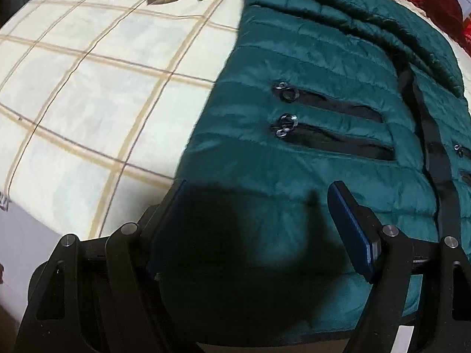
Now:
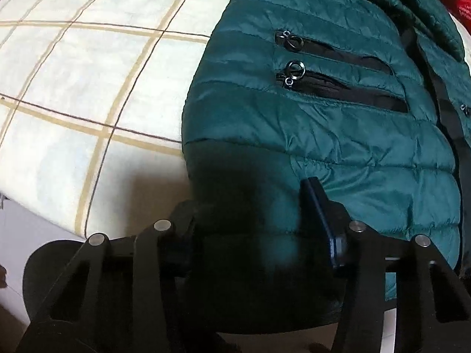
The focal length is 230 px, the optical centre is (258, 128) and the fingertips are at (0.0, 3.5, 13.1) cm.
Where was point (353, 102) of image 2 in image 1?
[339, 152]
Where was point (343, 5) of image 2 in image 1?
[342, 49]
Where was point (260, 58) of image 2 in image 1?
[256, 110]
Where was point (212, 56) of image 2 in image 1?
[212, 108]
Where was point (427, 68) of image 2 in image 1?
[420, 111]
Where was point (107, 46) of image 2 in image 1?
[119, 84]
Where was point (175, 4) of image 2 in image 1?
[183, 45]
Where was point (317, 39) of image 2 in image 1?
[312, 89]
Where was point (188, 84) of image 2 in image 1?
[190, 130]
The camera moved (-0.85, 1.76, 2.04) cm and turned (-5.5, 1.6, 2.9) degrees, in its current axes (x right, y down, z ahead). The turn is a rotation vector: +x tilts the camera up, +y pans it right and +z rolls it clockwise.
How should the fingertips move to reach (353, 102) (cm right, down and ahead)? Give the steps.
Same point in image 1: (339, 152)
Lens distortion: too large to triangulate
Estimated depth ≈ 14.7 cm
Right of the camera ≈ 6.5 cm
Down from the camera ≈ -1.8 cm
Offset = (right, down, depth) - fingertips = (6.5, -1.8, 14.7) - (0.0, 3.5, 13.1) = (6.5, -5.3, 1.6) cm
Between the fingers? no
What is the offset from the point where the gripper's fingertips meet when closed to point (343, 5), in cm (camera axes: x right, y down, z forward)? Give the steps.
Same point in image 1: (342, 49)
Lens distortion: too large to triangulate
Estimated depth ≈ 22.6 cm
Right of the camera ≈ 9.8 cm
Down from the camera ≈ -14.3 cm
Offset = (right, down, depth) - fingertips = (9.8, -14.3, 22.6) - (0.0, 3.5, 13.1) = (9.8, -17.8, 9.5) cm
Between the fingers? no
